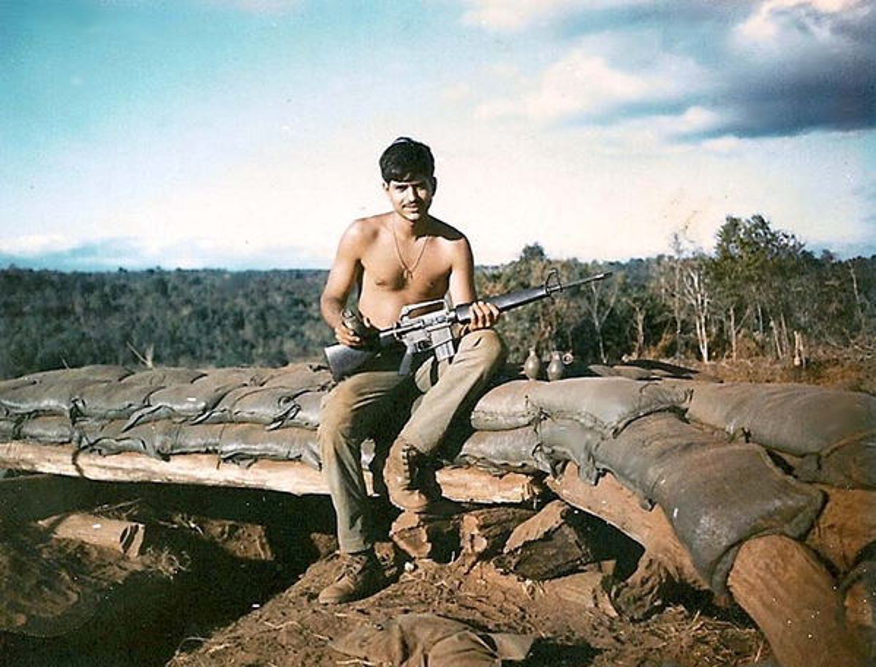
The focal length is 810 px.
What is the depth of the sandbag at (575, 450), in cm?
360.2
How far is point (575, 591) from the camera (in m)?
3.918
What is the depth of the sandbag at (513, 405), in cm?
401.6
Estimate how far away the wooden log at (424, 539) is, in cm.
428.9
